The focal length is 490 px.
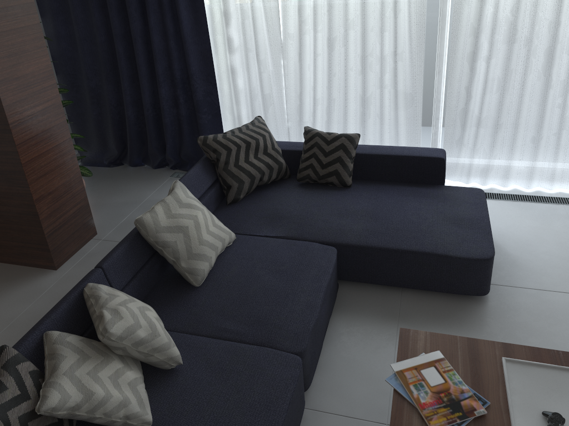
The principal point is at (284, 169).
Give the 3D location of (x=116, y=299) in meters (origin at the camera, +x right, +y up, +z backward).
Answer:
(-0.69, -0.54, -2.02)

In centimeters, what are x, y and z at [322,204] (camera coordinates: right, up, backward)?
(24, -23, -316)

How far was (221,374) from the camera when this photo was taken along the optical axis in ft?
6.57

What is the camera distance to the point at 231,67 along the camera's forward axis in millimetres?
4116

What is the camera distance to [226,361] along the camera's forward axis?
81.3 inches

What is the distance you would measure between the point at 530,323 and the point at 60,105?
310 cm

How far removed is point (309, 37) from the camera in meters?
3.90

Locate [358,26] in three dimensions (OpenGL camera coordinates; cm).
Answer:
(56, 109, -376)

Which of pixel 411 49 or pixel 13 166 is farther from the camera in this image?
pixel 411 49

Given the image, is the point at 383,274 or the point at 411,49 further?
the point at 411,49

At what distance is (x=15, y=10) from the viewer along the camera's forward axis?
2.85 metres

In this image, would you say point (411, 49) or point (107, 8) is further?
point (107, 8)

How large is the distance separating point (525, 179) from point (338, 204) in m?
1.67

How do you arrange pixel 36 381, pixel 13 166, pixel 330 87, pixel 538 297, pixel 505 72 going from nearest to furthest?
pixel 36 381 < pixel 538 297 < pixel 13 166 < pixel 505 72 < pixel 330 87

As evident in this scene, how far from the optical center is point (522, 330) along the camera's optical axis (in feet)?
8.27

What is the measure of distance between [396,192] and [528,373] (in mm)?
1556

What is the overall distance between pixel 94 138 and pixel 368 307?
10.7 feet

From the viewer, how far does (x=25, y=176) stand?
2.99m

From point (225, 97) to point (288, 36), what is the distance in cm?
81

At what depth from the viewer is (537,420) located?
5.54 ft

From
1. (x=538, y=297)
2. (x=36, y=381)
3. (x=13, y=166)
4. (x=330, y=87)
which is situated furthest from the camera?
(x=330, y=87)

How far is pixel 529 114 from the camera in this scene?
3642mm

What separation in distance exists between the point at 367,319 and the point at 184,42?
8.77 feet
